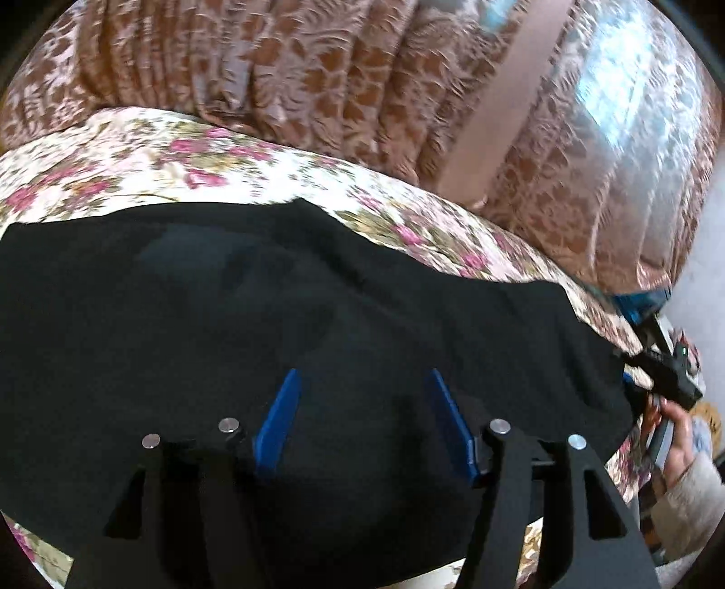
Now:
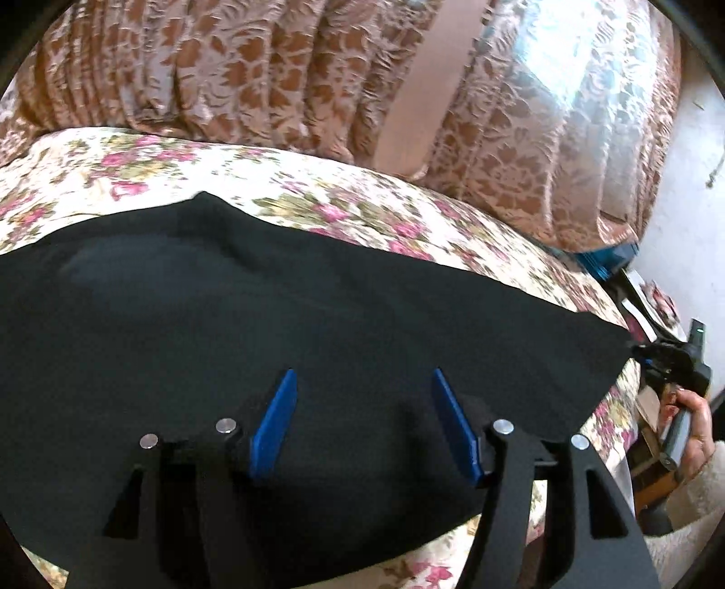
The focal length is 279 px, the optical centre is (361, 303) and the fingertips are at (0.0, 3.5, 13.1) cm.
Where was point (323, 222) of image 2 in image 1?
[402, 244]
